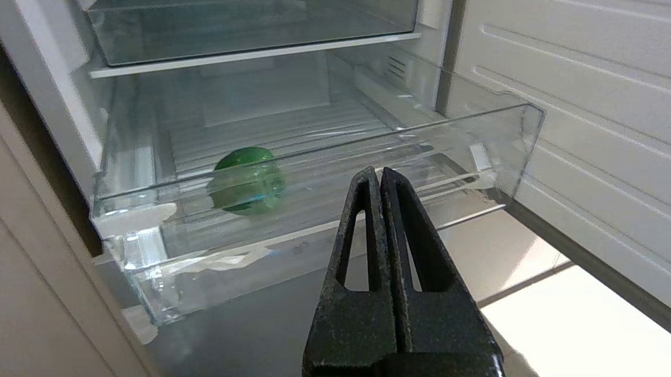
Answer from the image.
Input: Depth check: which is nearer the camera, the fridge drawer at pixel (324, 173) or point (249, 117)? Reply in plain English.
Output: The fridge drawer at pixel (324, 173).
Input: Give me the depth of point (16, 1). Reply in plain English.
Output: Estimated at 13.0in.
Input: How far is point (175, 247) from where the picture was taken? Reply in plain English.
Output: 11.7in from the camera.
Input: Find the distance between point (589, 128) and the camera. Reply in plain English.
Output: About 14.2in from the camera.
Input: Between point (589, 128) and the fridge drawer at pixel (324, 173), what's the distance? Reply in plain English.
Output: It's about 10.8in.
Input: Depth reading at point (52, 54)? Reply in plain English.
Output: 14.5in from the camera.
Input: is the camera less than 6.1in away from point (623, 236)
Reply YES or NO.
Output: NO
